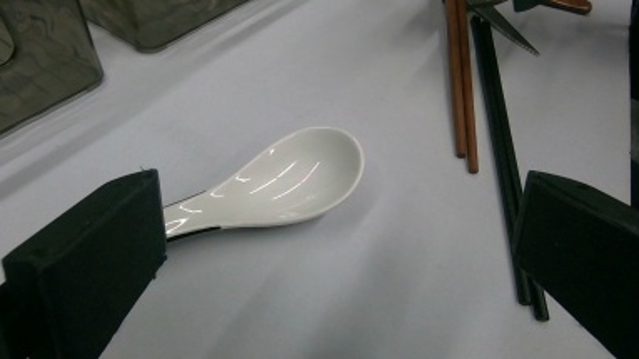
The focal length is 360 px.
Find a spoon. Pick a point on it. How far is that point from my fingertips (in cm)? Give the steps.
Where the fingertips would meet: pixel (337, 182), depth ~ 11.4 cm
Spoon: pixel (301, 177), depth ~ 16.1 cm
Forward = object depth - fingertip depth = 16.1 - 11.4 = 4.7 cm
Right of the fingertips ~ -1.2 cm
Down from the fingertips ~ 0.1 cm
Straight-line distance = sqrt(forward**2 + right**2 + down**2) = sqrt(4.7**2 + (-1.2)**2 + 0.1**2) = 4.9 cm
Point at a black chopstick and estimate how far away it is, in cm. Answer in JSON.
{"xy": [529, 291], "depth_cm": 14.8}
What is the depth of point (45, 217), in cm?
14.4
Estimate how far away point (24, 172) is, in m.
0.155
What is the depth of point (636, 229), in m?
0.060
